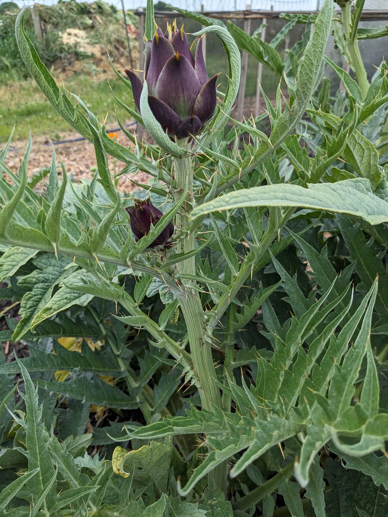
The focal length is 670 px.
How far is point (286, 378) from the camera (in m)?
1.01
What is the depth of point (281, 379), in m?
1.01
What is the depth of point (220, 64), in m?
2.93
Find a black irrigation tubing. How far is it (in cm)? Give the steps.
Pixel: (78, 139)
Edge pixels: (9, 151), (136, 124)
Size in pixels = √((136 - 9)² + (151 - 124)²) = 130 px
Real size ≈ 65.0 cm
Distance from the camera = focal length × real size / size in pixels = 670 × 65.0 / 130 = 335.0 cm
